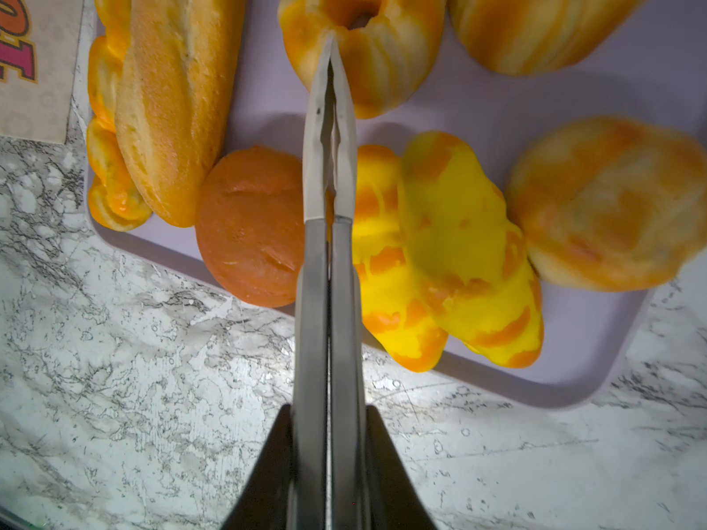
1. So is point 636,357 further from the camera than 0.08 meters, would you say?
yes
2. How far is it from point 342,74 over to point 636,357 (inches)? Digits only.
8.5
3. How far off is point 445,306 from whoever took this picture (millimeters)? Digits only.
140
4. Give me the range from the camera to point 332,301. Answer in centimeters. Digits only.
9.0
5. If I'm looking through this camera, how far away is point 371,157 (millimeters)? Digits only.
164
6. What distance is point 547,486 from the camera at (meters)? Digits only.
0.207
